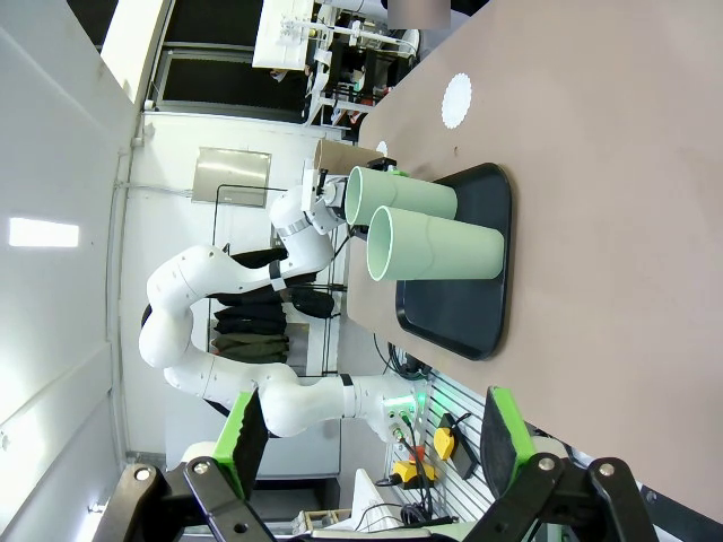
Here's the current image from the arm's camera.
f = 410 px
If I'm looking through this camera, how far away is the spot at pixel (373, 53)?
The depth is 2.87 m.
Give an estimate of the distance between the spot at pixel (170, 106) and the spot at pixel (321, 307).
2.81 m
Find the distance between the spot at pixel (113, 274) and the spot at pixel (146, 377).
About 1.15 m apart.
